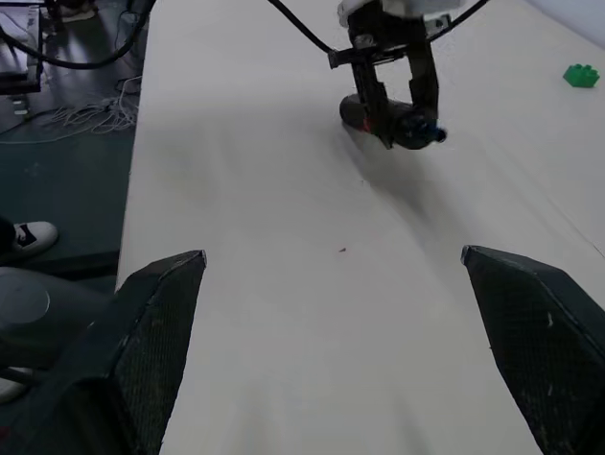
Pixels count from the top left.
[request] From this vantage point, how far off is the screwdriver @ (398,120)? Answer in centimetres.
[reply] 28.7
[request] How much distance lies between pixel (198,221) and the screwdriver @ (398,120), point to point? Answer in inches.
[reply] 6.9
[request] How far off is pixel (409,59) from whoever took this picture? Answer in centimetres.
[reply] 29.3
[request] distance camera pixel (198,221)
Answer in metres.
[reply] 0.302
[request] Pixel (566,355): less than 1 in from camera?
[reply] no
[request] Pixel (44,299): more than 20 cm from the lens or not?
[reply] yes
